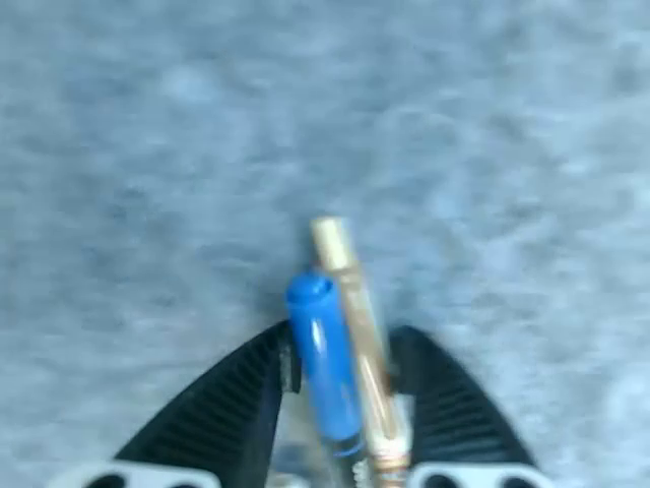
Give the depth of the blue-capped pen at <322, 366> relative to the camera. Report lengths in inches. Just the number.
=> 4.6
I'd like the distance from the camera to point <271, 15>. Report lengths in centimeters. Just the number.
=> 10.7
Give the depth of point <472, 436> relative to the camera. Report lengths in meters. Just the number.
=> 0.085
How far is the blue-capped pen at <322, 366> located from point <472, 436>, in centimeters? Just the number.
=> 4.3
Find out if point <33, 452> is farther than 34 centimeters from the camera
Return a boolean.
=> false
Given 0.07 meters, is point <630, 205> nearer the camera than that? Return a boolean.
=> false
